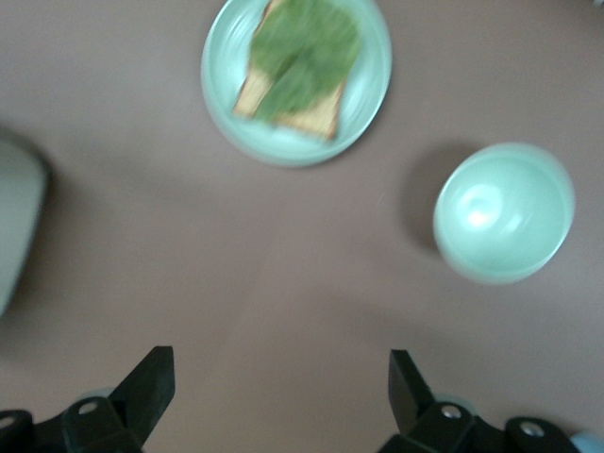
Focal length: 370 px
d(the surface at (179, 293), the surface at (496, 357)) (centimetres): 40.2
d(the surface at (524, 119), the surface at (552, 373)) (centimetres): 31.0
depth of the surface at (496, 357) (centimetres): 44.9
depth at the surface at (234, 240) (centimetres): 44.4
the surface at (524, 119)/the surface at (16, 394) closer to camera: surface at (524, 119)
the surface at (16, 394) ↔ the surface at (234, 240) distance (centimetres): 37.3
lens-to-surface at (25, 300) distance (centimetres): 47.0
